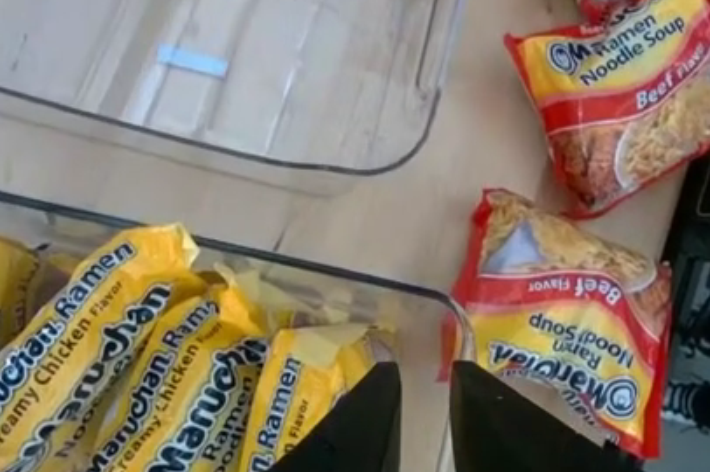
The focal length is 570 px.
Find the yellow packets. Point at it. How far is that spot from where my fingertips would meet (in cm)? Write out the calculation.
Where the fingertips would meet: pixel (421, 382), depth ≈ 11.0 cm
Yellow packets: pixel (67, 392), depth ≈ 20.1 cm
Ahead = object depth - fingertip depth = 20.1 - 11.0 = 9.1 cm
Right of the fingertips ≈ -11.8 cm
Down from the fingertips ≈ 2.0 cm
Total distance = √(ahead² + right² + down²) = √(9.1² + (-11.8)² + 2.0²) = 15.0 cm
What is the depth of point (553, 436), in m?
0.073
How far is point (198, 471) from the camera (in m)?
0.227
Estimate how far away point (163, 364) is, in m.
0.224
